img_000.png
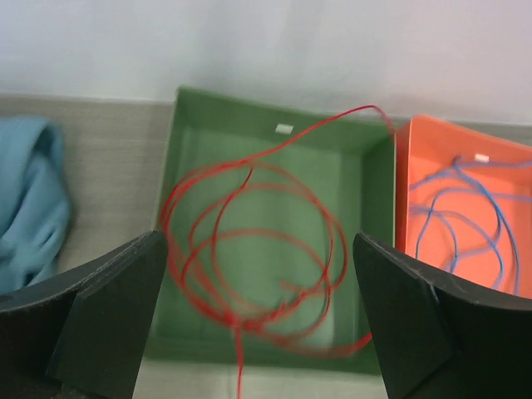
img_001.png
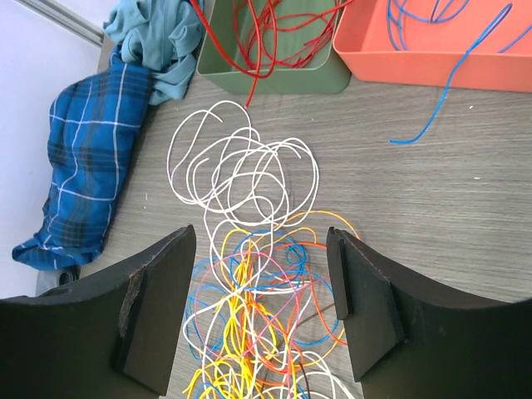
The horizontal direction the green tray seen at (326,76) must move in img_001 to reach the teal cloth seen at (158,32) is left.
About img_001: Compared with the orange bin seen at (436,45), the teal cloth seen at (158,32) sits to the left in the photo.
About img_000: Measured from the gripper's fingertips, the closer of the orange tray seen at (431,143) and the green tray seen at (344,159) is the green tray.
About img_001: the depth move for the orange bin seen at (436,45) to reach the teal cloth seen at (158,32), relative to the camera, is farther
